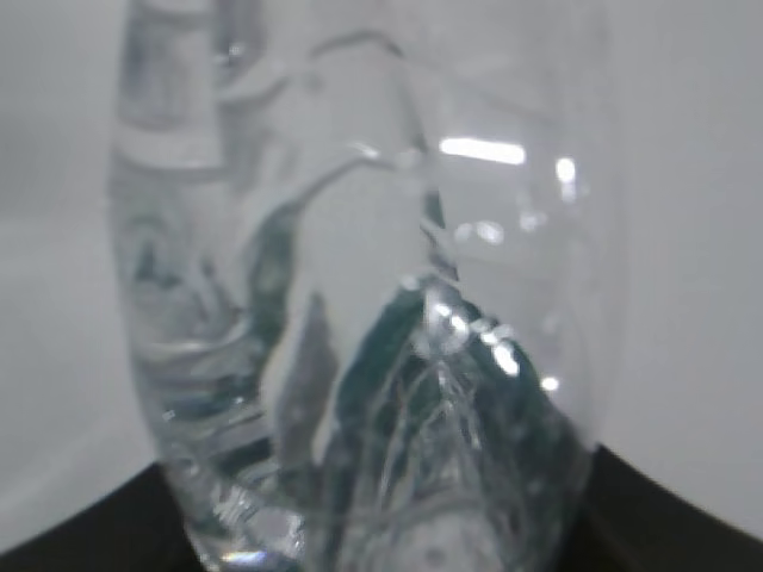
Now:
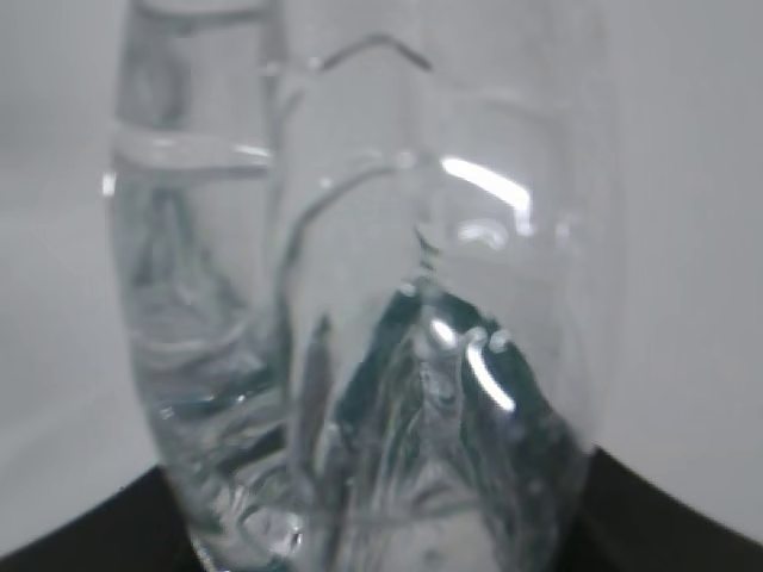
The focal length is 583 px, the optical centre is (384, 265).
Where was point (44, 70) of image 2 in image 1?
[62, 94]
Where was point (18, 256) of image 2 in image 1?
[56, 277]
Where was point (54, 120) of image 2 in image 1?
[76, 142]
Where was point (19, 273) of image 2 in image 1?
[59, 293]
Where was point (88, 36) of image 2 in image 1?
[101, 56]
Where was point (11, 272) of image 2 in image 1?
[51, 292]
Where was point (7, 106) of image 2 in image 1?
[30, 133]
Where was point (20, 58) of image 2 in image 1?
[37, 85]
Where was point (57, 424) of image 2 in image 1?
[111, 435]
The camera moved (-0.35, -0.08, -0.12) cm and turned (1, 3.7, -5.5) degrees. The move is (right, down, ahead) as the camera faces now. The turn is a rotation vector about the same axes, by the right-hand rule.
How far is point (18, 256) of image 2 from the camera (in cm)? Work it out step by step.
Same point in image 1: (56, 277)
Lens distortion: small
Corrected for the turn = (56, 277) rotated by (-1, -3.7, 5.5) degrees = (4, 253)
Disparity in x = 4 - 18 = -14 px
Pixels from centre = 4 - 384 = -380 px
Depth = (focal length * move right - pixels from centre * move ahead) / disparity = (583 * (-0.35) - (-380) * (-0.12)) / (-14) = (-204.05 - 45.6) / (-14) = -249.65 / (-14) = 17.8 cm
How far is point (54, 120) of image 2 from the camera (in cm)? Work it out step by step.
Same point in image 1: (76, 142)
Lens distortion: small
Corrected for the turn = (76, 142) rotated by (-1, -3.7, 5.5) degrees = (41, 117)
Disparity in x = 41 - 54 = -13 px
Pixels from centre = 41 - 384 = -343 px
Depth = (focal length * move right - pixels from centre * move ahead) / disparity = (583 * (-0.35) - (-343) * (-0.12)) / (-13) = (-204.05 - 41.16) / (-13) = -245.21 / (-13) = 18.9 cm
